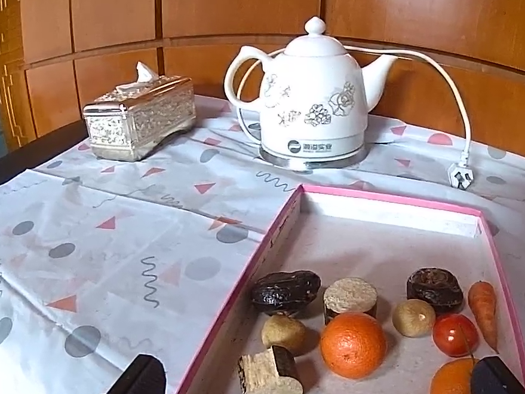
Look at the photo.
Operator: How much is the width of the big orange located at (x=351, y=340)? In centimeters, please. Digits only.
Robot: 3.8
